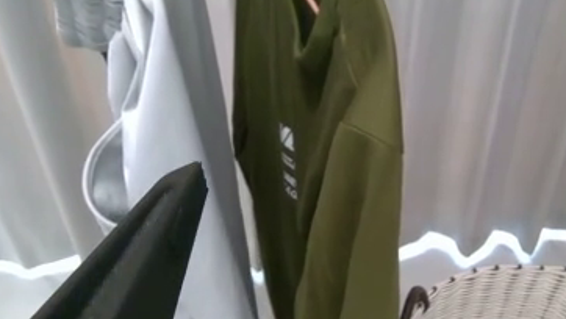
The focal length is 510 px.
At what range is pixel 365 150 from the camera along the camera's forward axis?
0.273 m

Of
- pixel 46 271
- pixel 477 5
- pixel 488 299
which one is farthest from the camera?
pixel 46 271

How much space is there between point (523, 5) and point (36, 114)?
1.067m

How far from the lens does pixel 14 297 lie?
1317 mm

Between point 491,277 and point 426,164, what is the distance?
1.981 ft

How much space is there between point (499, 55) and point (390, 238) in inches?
39.10

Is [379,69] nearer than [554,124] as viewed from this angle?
Yes

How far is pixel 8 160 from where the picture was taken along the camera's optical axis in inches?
49.21

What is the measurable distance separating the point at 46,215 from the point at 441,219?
1057mm

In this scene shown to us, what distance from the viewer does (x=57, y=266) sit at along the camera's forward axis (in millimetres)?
1394

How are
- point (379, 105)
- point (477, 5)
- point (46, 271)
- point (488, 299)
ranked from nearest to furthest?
point (379, 105) → point (488, 299) → point (477, 5) → point (46, 271)

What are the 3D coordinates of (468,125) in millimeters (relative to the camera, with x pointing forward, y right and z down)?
(1234, 473, -87)

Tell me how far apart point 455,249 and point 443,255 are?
44 mm

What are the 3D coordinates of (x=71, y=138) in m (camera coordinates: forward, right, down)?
(1.205, -0.462, -0.045)

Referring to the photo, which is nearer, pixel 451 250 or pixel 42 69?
pixel 42 69

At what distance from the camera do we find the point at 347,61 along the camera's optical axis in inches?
11.25

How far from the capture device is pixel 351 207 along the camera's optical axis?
0.292 m

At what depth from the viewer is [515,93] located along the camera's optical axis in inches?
45.97

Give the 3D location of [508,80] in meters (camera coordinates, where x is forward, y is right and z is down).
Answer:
(1.149, 0.541, -0.191)

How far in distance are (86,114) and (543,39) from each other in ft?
3.403

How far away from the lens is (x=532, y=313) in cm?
78.9

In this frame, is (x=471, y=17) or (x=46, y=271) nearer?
(x=471, y=17)

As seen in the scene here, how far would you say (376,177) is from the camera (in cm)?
27.1
